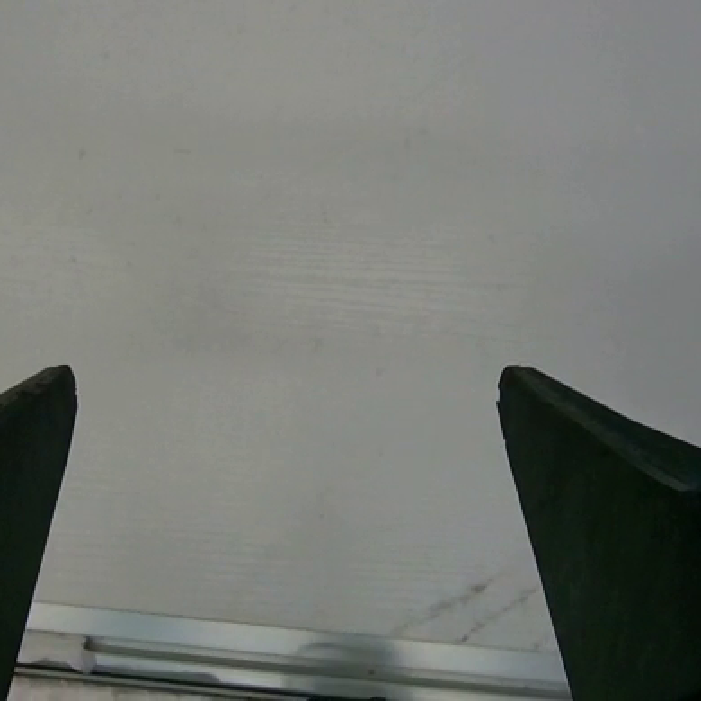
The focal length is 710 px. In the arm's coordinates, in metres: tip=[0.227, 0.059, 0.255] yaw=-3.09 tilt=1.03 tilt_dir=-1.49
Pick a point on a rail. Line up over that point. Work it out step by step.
Rail: pixel (284, 640)
Where the gripper would land: (308, 401)
Offset right in the image ≈ -0.014 m
Offset up in the image ≈ -0.133 m
Image right, in the arm's axes = (cos(yaw), sin(yaw)) = (cos(-3.09), sin(-3.09)) = (-0.999, -0.052)
Image up, in the arm's axes = (-sin(yaw), cos(yaw)) = (0.052, -0.999)
Move = offset right * image right + offset up * image up = -0.014 * (-0.999, -0.052) + (-0.133) * (0.052, -0.999) = (0.007, 0.134) m
Goal = tip + move = (0.227, 0.059) + (0.007, 0.134) = (0.234, 0.193) m
Length of the move = sqrt(0.007^2 + 0.134^2) = 0.134 m
Lined up before the move (within 0.02 m)? 0.134 >= 0.02, so no
